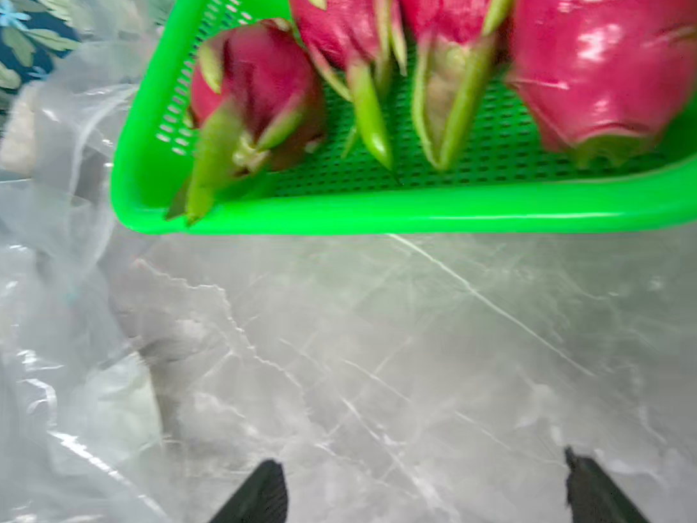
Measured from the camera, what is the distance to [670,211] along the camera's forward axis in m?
0.11

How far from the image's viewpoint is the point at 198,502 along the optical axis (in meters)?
0.31

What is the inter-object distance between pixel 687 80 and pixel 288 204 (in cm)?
16.9

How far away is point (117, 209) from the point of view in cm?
29.2

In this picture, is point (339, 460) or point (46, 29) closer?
point (339, 460)

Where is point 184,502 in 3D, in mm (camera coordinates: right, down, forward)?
(-107, 150, 316)

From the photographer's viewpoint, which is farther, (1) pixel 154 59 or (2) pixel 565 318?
(1) pixel 154 59

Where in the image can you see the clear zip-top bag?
(33, 395)

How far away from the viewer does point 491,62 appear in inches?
8.00

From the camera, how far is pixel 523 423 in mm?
201

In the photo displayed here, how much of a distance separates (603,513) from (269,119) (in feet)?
0.77

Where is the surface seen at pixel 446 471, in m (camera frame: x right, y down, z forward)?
(0.051, 0.098, 0.216)

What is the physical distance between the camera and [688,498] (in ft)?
0.51

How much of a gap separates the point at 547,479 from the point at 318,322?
16.1cm

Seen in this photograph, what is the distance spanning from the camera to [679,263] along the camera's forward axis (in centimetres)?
17.9

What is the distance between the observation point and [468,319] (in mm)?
232

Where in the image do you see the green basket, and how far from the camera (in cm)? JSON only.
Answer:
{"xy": [443, 213], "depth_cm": 15.5}

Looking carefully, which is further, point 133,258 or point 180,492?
point 133,258

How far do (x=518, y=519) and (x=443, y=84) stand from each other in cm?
19.4
